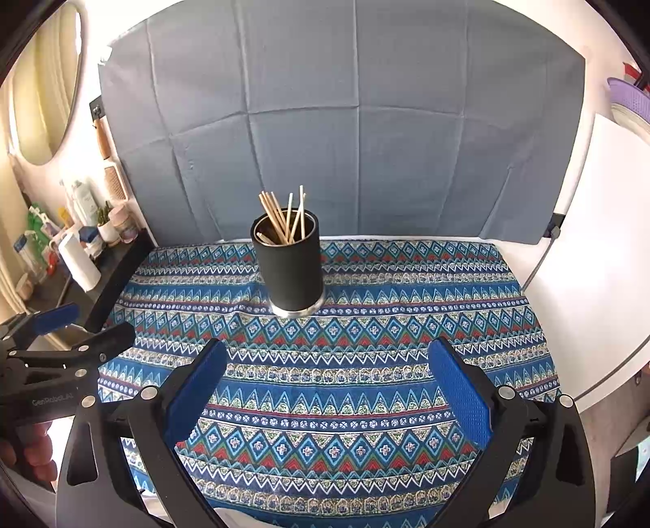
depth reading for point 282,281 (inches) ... 16
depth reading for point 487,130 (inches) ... 15
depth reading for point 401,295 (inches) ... 19
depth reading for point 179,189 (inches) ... 20
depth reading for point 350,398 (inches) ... 14
